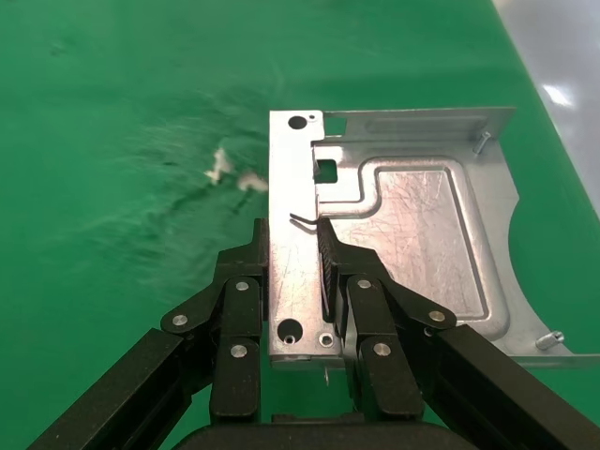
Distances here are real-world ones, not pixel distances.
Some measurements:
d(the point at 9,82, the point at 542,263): 27.3 cm
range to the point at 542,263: 21.5 cm
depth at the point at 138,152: 18.6 cm
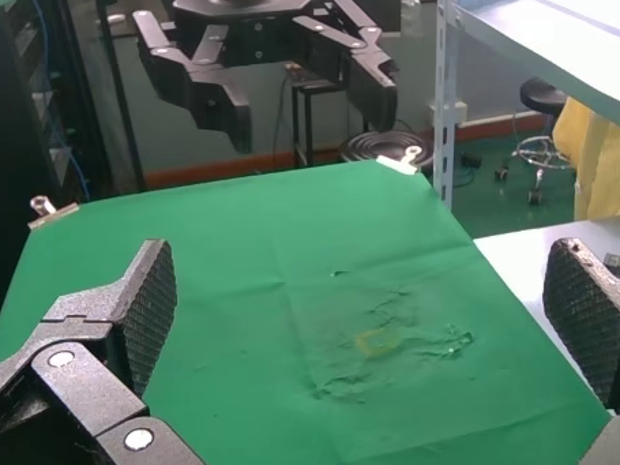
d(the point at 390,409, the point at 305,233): 31.3 cm
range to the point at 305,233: 80.9 cm
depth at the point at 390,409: 55.5 cm
